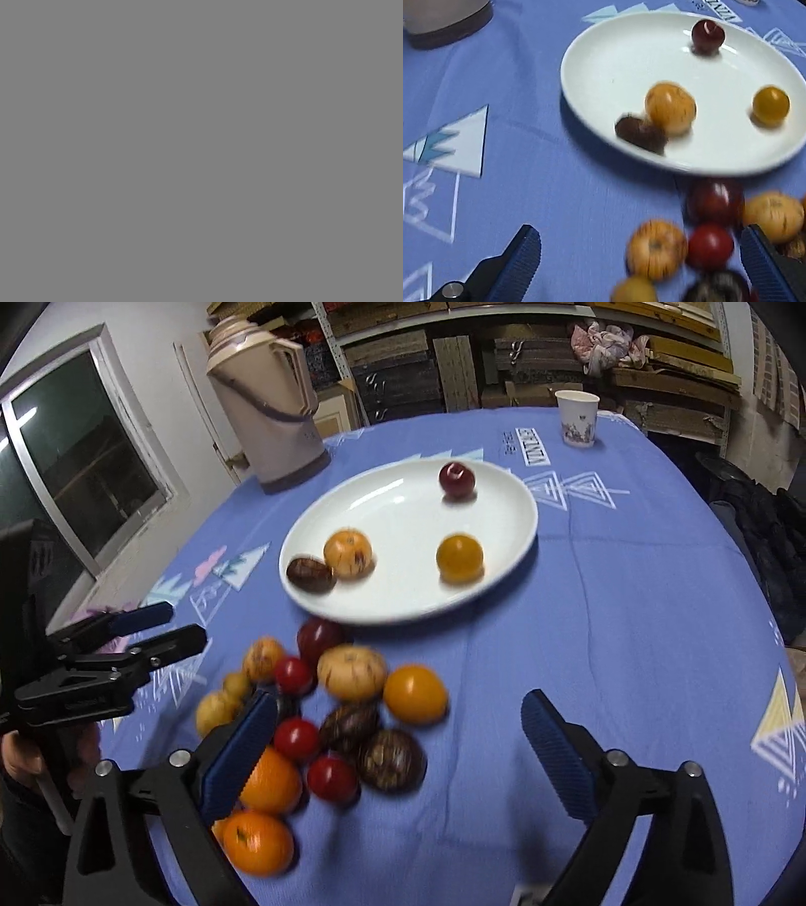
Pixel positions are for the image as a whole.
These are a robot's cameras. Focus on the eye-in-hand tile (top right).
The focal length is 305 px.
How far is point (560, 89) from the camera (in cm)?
31.0
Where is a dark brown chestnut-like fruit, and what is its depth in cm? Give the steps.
Pixel: (640, 133)
Opposite edges: (615, 122), (666, 142)
Span in pixels = √((666 − 615)² + (142 − 122)²) = 55 px
Real span ≈ 4.1 cm
Distance = focal length × real span ÷ span in pixels = 305 × 4.1 ÷ 55 = 22.7 cm
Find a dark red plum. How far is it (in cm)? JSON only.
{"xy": [708, 37], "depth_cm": 34.3}
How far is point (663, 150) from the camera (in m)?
0.237
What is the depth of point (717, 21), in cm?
37.0
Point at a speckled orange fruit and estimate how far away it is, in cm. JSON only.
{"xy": [670, 108], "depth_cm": 24.1}
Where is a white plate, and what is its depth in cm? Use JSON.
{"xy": [591, 58], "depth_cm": 31.6}
